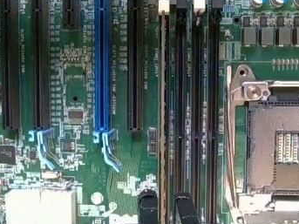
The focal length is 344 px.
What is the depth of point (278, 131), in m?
0.212
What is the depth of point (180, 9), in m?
0.198
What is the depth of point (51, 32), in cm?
22.3
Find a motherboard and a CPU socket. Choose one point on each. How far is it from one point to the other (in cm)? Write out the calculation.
Motherboard: pixel (72, 85), depth ≈ 22.4 cm
CPU socket: pixel (289, 145), depth ≈ 21.3 cm
Gap in the image plane ≈ 14.3 cm
Depth gap = 22.4 − 21.3 = 1.1 cm
Distance = √(gap in the image plane² + depth gap²) = √(14.3² + 1.1²) = 14.3 cm
